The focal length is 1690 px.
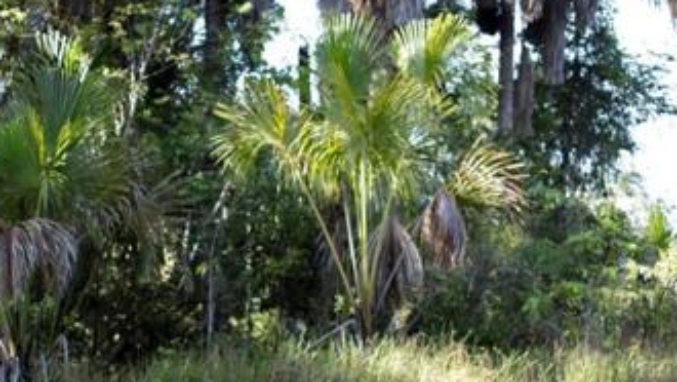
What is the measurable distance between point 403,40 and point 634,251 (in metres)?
5.67

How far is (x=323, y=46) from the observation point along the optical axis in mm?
22302

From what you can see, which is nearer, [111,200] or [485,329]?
[111,200]

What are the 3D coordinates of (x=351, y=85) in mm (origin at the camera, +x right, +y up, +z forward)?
(172, 1369, 22059)

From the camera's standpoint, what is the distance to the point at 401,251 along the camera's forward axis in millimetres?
22283

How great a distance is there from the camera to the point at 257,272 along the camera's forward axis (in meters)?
25.3

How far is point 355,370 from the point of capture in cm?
2093

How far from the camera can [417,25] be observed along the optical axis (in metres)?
23.2

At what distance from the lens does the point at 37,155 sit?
1972cm

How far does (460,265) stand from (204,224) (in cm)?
401

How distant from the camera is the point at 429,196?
23572mm

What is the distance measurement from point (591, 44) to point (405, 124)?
18.3m

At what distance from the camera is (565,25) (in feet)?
115

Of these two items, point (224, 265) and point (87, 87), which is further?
point (224, 265)

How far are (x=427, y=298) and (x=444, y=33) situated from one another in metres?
4.10

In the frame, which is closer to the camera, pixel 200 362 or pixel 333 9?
pixel 200 362

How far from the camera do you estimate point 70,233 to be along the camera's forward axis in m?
19.6

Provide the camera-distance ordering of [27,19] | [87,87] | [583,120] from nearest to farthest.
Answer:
[87,87], [27,19], [583,120]

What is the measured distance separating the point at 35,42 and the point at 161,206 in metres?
3.63

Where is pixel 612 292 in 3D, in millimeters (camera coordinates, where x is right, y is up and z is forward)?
(4028, -1496, 25022)

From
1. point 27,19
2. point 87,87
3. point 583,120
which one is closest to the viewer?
point 87,87

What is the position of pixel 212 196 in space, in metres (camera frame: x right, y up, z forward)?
(-1.86, -0.08, 24.91)

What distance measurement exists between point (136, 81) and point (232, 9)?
8.71ft
